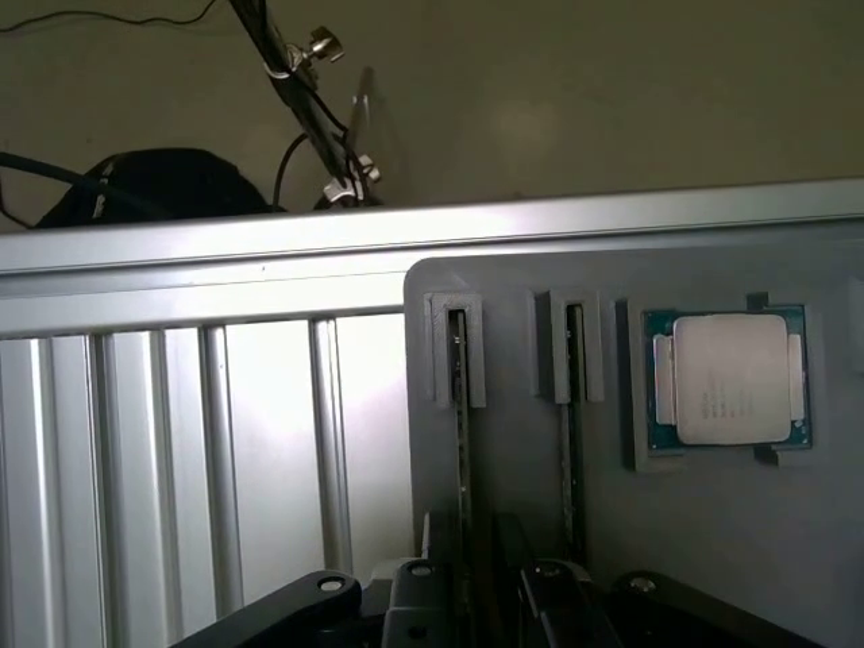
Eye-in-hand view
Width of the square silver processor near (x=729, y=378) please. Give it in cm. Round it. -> 5
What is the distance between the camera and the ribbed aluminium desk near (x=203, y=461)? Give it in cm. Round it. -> 19
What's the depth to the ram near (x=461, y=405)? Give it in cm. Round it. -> 16
